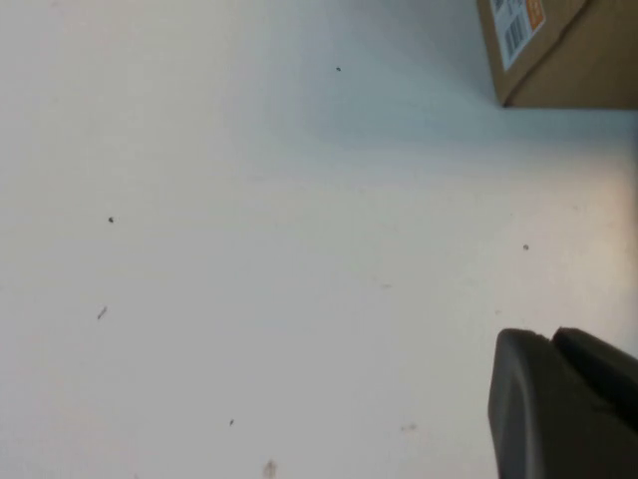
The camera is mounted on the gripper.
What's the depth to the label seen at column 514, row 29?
~37.3 cm
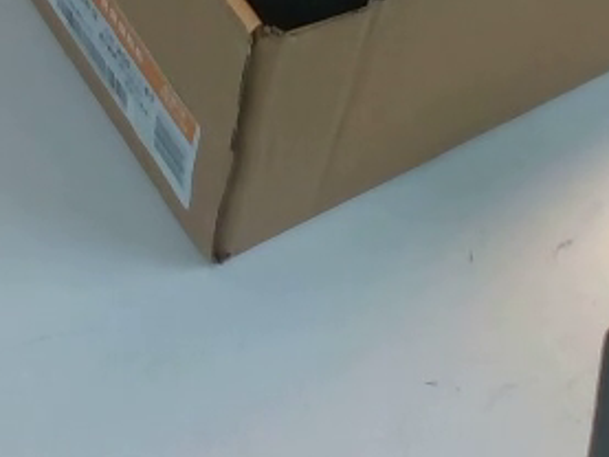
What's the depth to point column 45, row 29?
~48.2 cm
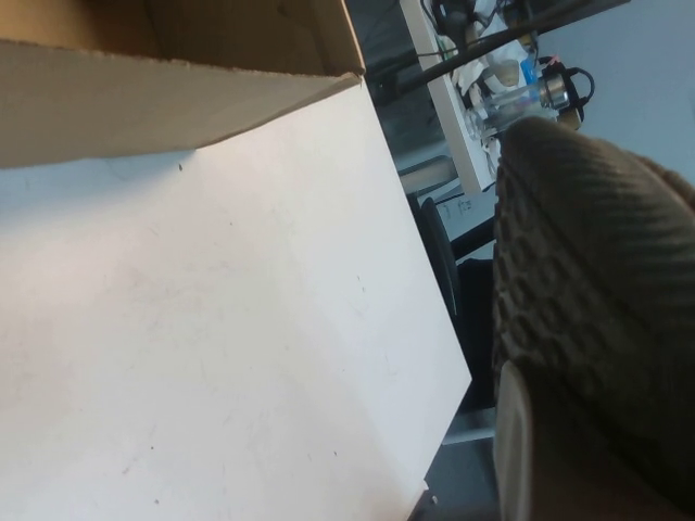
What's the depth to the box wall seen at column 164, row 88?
~25.1 cm
